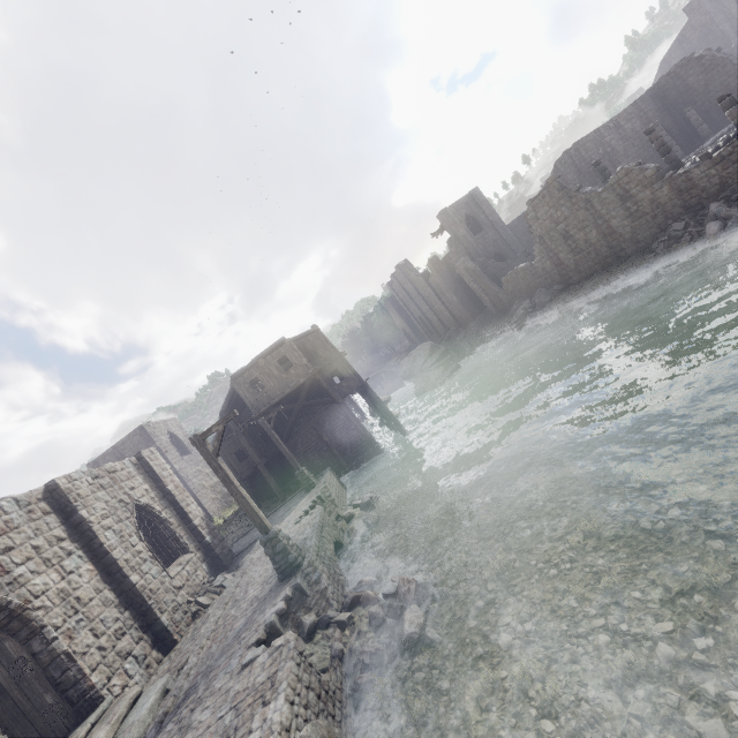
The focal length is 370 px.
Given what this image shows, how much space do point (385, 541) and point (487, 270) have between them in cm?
3424

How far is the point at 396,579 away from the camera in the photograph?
9.30m

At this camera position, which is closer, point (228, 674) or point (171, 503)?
point (228, 674)

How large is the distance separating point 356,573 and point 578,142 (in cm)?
3755

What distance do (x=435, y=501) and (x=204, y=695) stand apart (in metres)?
8.33

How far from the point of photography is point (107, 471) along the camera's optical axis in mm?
14719

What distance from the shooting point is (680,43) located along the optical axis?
136 ft

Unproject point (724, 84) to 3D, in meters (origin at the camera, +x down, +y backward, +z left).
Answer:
(-22.76, -29.55, -28.49)

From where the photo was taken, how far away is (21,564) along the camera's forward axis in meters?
9.68

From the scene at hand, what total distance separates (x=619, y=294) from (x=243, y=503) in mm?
21670

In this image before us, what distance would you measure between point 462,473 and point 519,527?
16.5 feet

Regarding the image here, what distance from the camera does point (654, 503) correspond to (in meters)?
7.03

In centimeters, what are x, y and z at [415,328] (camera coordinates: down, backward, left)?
(-769, -6931, -877)

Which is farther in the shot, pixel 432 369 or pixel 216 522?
pixel 432 369

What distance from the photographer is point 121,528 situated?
1292 cm

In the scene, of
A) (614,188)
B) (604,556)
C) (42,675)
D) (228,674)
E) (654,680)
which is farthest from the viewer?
(614,188)

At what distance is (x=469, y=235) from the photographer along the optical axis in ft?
148

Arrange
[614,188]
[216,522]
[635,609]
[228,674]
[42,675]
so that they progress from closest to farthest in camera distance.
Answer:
[635,609] < [228,674] < [42,675] < [614,188] < [216,522]

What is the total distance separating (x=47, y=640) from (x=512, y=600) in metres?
11.1

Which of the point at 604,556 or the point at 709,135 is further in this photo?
the point at 709,135

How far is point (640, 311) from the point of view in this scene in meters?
16.9

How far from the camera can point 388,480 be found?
18938 millimetres

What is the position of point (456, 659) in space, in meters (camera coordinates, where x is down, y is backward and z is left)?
(5.20, -6.62, -1.56)
